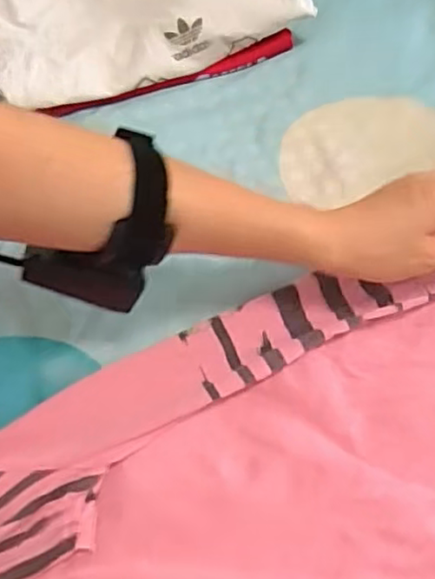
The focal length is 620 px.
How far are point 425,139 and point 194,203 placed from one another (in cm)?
26.9

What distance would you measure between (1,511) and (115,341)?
11.1 cm

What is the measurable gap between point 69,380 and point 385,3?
48.2 cm

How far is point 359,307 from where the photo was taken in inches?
16.59

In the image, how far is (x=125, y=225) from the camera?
31.7 cm

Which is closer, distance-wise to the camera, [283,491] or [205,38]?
[283,491]

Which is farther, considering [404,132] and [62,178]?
[404,132]

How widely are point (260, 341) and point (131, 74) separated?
27.2 centimetres

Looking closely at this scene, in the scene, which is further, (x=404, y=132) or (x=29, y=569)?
(x=404, y=132)

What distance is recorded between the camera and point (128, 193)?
309 millimetres

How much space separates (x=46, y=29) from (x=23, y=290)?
0.259 metres

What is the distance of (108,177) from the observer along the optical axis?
0.982 feet

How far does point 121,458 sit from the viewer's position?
0.399 m

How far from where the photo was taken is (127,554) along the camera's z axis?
387 mm

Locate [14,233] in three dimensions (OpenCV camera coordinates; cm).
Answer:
(-9.8, -3.0, 31.0)

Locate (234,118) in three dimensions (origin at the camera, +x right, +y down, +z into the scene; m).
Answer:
(0.015, -0.153, 0.532)

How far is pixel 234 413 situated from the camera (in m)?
0.412

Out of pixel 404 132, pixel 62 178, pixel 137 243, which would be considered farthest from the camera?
pixel 404 132

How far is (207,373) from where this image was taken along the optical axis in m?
0.413

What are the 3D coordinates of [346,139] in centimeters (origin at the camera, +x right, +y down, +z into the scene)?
(11.0, -12.9, 51.2)

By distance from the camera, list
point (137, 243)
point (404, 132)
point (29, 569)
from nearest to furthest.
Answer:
point (137, 243) → point (29, 569) → point (404, 132)

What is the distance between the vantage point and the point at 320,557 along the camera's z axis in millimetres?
373

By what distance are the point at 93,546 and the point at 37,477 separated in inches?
1.94
